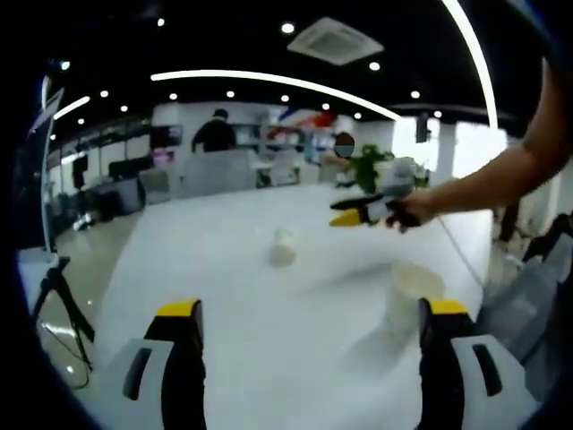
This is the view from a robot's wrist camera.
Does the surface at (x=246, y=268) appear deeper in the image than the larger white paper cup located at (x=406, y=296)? Yes.
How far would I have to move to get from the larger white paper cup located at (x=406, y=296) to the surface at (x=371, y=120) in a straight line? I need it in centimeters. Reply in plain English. The larger white paper cup located at (x=406, y=296) and the surface at (x=371, y=120) are 718.2 cm apart.
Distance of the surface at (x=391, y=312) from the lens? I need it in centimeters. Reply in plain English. The surface at (x=391, y=312) appears at a camera distance of 20.4 cm.
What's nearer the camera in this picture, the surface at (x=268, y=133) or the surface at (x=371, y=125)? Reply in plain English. Of the surface at (x=268, y=133) and the surface at (x=371, y=125), the camera is closer to the surface at (x=268, y=133).
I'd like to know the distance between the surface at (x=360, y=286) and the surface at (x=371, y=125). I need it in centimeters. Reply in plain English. Measured in 3D, the distance from the surface at (x=360, y=286) to the surface at (x=371, y=125) is 701.7 cm.
